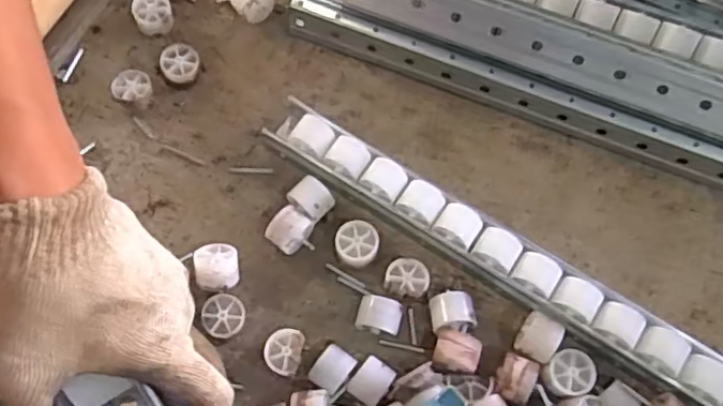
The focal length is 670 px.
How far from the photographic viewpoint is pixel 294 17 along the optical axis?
0.63 m

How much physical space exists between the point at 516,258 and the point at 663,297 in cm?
13.9

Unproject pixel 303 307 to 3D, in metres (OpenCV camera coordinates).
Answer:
(-0.048, 0.087, 0.556)

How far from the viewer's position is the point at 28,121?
283 millimetres

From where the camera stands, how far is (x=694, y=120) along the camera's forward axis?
1.888 ft

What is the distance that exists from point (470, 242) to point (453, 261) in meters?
0.03

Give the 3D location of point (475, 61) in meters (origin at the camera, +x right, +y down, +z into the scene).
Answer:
(0.100, -0.124, 0.601)

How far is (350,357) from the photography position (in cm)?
52.9

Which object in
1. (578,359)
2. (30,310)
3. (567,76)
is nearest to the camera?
(30,310)

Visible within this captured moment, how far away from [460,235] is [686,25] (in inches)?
11.14

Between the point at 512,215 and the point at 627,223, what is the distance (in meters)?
0.10

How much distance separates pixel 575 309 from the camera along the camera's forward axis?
1.732 ft

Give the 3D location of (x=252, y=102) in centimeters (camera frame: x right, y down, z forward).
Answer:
(-10.2, -9.4, 62.4)

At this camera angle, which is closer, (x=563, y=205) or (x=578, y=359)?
(x=578, y=359)

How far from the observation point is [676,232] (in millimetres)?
600

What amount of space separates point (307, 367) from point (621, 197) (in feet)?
1.03

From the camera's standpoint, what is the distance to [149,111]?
60.5 centimetres

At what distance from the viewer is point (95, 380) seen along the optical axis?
1.006 ft

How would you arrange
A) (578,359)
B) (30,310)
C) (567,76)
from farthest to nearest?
(567,76) > (578,359) > (30,310)

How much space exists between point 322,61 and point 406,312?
0.25 meters

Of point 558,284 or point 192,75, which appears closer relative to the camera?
point 558,284

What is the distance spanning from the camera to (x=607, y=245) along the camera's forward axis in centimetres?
59.1

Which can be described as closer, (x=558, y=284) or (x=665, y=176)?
(x=558, y=284)
